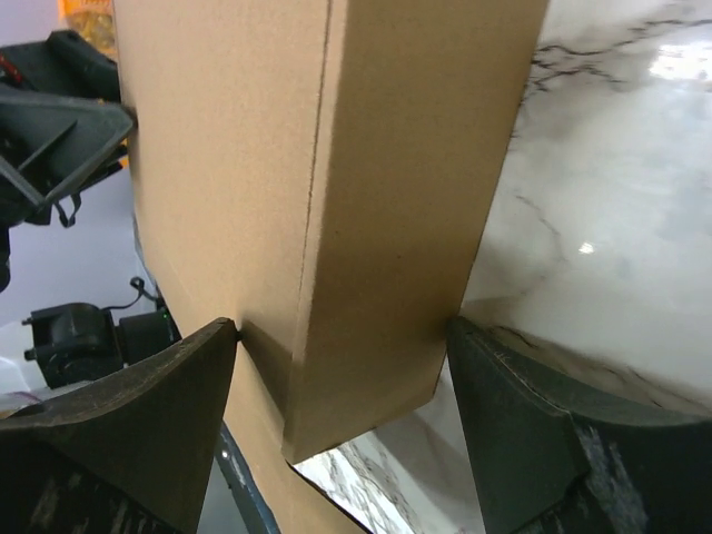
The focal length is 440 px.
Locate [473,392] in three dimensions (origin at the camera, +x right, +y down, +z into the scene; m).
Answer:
(0.031, 0.034, 0.119)

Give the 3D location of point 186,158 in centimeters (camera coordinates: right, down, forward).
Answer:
(-7.0, -4.5, 17.5)

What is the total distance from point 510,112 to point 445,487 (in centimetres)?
13.9

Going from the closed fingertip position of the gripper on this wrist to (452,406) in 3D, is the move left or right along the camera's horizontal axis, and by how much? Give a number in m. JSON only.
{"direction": "right", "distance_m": 0.040}

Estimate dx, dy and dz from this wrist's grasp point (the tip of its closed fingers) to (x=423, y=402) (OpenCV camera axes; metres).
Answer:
(0.030, 0.031, 0.016)

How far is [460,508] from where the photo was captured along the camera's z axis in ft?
0.54

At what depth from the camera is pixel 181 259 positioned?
0.21m

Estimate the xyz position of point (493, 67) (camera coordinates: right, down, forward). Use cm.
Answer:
(3.3, -4.9, 10.6)

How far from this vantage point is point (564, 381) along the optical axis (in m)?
0.09

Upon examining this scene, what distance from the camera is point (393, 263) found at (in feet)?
0.38

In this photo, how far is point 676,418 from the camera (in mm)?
62

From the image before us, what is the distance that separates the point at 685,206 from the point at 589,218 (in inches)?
0.82

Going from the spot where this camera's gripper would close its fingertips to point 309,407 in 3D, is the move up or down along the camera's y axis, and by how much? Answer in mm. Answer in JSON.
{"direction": "down", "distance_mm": 20}

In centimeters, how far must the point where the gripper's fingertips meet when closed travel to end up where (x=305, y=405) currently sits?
3.3

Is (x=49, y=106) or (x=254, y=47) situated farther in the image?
(x=49, y=106)

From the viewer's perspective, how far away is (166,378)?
95 mm

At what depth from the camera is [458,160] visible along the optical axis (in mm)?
114

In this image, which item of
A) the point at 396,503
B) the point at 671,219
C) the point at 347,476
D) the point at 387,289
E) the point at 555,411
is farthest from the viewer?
the point at 347,476

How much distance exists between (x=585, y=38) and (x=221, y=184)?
111 mm

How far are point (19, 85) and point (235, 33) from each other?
0.28m

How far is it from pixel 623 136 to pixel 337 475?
22.2cm

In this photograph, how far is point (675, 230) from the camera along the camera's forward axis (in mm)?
94

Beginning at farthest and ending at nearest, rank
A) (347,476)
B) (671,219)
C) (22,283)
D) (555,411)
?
(22,283) → (347,476) → (671,219) → (555,411)

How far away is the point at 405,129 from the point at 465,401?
7.9 cm

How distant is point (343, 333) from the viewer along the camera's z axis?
0.12m

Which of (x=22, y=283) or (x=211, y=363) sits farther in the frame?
(x=22, y=283)

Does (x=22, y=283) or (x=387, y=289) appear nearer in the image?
(x=387, y=289)
